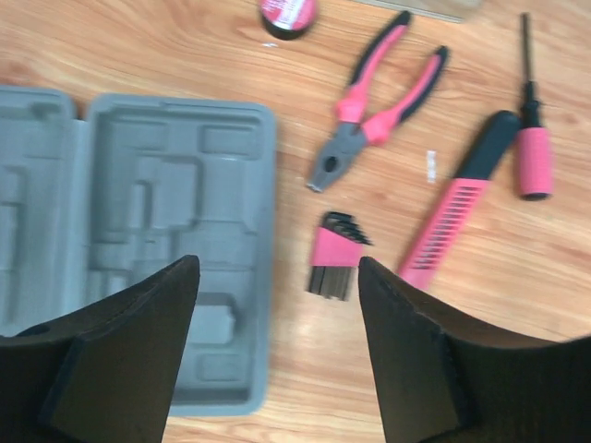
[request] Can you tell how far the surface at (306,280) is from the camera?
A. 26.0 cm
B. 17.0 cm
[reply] A.
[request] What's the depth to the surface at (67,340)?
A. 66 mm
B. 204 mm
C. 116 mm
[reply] A.
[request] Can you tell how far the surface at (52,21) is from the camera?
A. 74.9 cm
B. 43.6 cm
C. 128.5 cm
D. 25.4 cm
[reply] D.
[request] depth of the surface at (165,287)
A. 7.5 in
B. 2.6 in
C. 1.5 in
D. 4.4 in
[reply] D.
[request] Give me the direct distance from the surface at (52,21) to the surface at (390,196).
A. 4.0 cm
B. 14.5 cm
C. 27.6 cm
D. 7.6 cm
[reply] C.
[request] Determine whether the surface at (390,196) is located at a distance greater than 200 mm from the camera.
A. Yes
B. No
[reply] A.
